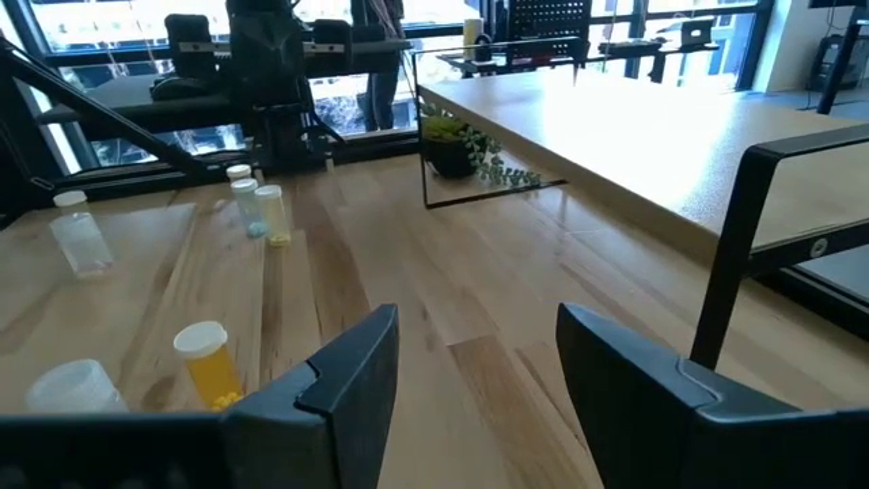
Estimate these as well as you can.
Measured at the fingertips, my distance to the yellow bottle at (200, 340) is two hundred five millimetres.
